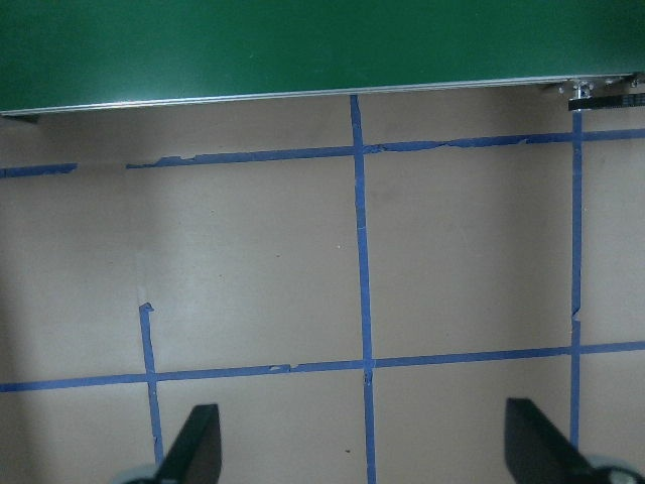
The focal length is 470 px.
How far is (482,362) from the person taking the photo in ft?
1.755

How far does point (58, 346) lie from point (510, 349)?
51.2 cm

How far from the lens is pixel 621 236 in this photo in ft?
1.704

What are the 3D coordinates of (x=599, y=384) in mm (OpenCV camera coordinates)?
(317, 167, 541)

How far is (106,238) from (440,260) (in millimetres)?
369

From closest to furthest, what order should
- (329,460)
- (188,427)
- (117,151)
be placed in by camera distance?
(188,427) → (117,151) → (329,460)

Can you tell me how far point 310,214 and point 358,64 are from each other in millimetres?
165

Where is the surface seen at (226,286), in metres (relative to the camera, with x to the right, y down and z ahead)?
(-0.112, 0.051, 0.519)

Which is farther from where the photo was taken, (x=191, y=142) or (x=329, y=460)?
(x=329, y=460)

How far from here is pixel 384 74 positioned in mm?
423

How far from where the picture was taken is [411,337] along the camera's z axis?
53.0 centimetres

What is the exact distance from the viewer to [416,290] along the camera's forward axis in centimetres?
52.3

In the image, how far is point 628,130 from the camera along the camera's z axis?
0.505 m

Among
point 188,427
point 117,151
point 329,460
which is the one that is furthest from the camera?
point 329,460

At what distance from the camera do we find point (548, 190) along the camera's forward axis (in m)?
0.512

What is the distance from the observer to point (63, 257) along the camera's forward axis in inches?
20.15

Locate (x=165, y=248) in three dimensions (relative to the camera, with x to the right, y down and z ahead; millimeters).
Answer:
(-177, 8, 513)

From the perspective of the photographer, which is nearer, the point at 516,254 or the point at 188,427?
the point at 188,427

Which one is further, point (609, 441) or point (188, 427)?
point (609, 441)

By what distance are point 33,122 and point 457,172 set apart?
0.456 metres

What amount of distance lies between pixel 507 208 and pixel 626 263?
0.498 ft

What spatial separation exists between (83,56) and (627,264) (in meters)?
0.599

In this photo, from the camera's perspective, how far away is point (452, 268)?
521 millimetres
